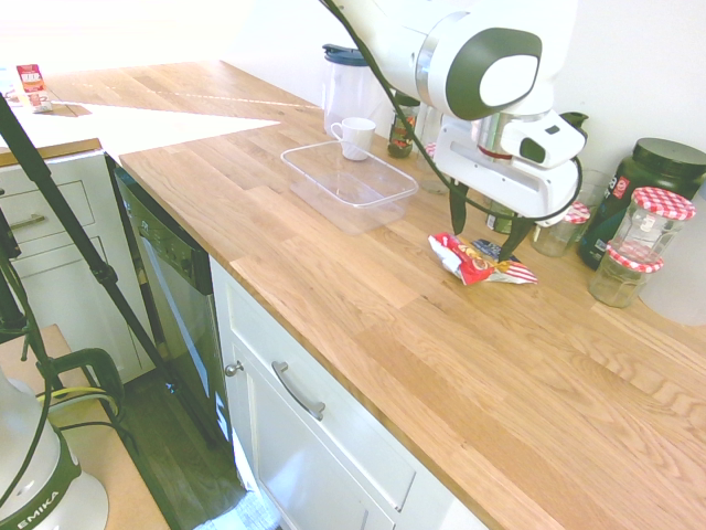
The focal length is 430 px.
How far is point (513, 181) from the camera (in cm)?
52.4
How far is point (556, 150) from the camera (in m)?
0.454
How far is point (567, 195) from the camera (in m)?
0.490
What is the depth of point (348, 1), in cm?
40.2
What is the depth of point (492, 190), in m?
0.555
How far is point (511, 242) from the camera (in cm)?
57.5
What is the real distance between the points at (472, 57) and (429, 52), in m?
0.045
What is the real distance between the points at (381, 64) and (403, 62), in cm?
4.0
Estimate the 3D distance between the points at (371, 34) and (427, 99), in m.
0.091
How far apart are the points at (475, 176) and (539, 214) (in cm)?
10.1
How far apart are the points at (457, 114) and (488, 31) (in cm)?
7.3
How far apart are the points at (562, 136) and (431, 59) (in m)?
0.177
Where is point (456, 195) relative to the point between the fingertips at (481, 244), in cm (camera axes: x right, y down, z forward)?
-4.2, -7.0, -1.6
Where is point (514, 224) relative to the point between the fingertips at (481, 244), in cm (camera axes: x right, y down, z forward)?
1.9, -2.2, -8.0
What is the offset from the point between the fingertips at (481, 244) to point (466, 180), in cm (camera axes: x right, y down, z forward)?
-3.7, -8.5, -5.3
